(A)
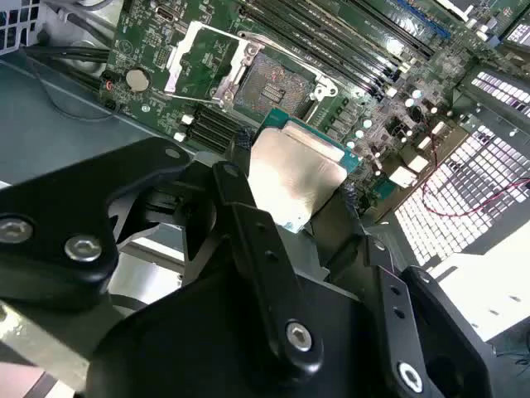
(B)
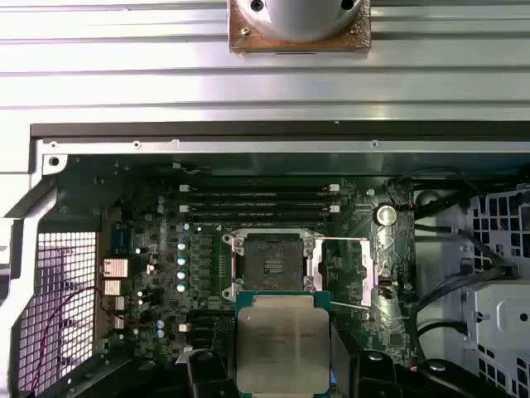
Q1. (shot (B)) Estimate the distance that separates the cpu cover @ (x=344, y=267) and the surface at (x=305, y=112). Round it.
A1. 17 cm

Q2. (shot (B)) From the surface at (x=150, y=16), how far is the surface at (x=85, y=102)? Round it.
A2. 12 cm

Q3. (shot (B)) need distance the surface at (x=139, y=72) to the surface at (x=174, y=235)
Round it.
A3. 19 cm

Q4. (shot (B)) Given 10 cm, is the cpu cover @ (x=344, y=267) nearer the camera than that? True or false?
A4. False

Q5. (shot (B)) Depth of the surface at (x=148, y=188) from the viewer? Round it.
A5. 34 cm

